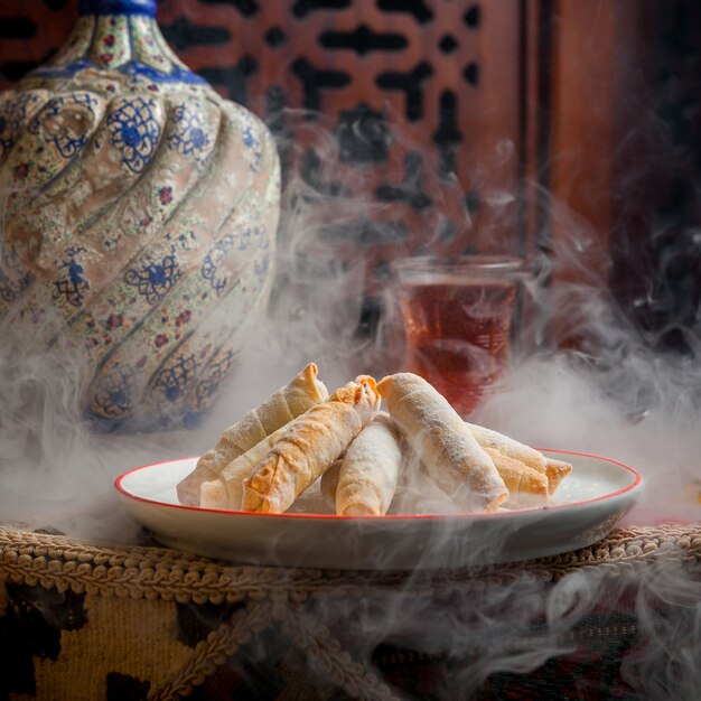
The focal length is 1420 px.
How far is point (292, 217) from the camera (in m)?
1.07
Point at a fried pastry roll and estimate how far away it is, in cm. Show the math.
Pixel: (254, 429)
Edge pixels: (178, 494), (317, 373)
Size in the image = √((317 − 178)² + (494 − 373)²) = 184 px
Physical size ≈ 8.4 cm
Distance = focal length × physical size ÷ size in the image = 1420 × 8.4 ÷ 184 = 64.8 cm
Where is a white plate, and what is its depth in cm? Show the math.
Pixel: (388, 535)
Edge pixels: (146, 526), (634, 499)
Size in the image = √((634 − 146)² + (526 − 499)²) = 489 px
Physical size ≈ 19.4 cm
Distance = focal length × physical size ÷ size in the image = 1420 × 19.4 ÷ 489 = 56.3 cm
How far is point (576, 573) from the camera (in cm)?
58.8
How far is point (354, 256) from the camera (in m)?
1.09
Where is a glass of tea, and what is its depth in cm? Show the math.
Pixel: (458, 320)
Edge pixels: (457, 256), (463, 416)
Size in the image = √((463 − 457)² + (416 − 256)²) = 160 px
Physical size ≈ 9.5 cm
Distance = focal length × physical size ÷ size in the image = 1420 × 9.5 ÷ 160 = 84.3 cm
